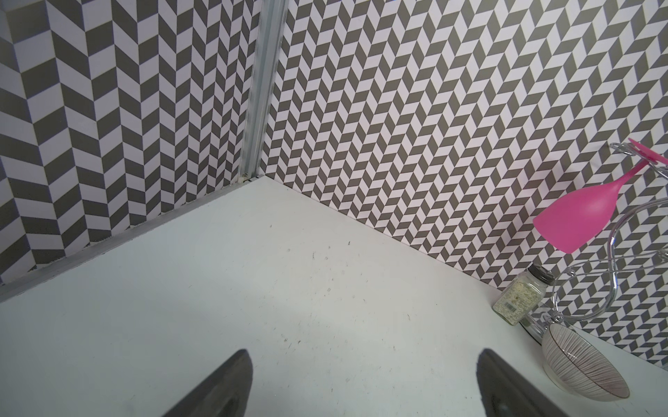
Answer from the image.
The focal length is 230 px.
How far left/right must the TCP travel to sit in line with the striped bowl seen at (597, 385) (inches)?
Roughly 13.1 inches to the right.

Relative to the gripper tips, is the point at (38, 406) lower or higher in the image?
In the image, the point at (38, 406) appears lower than the gripper tips.

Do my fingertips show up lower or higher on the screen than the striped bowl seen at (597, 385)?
The fingertips are higher in the frame.

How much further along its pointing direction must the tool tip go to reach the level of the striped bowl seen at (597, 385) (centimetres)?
Looks like 13.3 centimetres.

